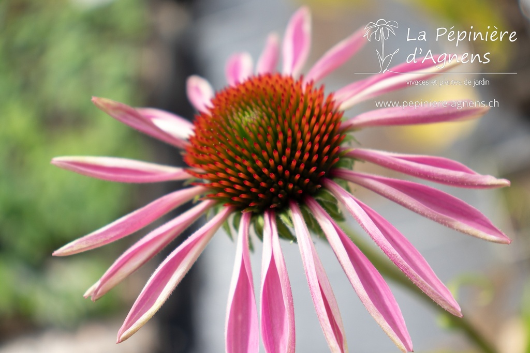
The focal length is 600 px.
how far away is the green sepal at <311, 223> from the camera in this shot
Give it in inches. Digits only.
4.7
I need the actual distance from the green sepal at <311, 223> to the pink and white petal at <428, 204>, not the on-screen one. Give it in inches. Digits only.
0.9
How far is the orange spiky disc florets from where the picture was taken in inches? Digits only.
5.0
